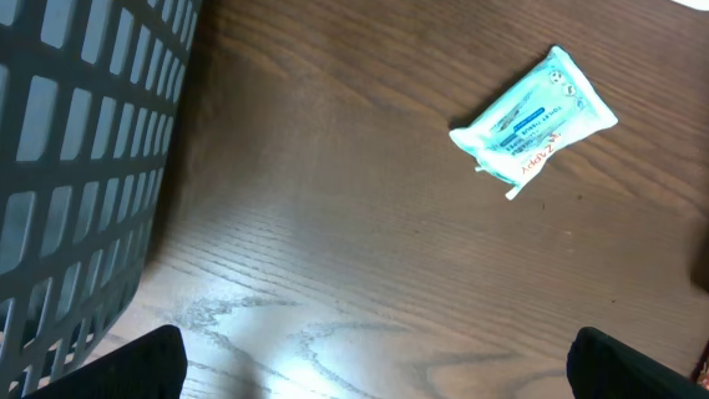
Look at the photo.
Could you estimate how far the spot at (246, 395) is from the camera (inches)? 14.1 in.
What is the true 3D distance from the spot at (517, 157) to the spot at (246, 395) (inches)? 12.4 in.
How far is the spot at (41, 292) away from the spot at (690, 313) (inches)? 21.7 in.
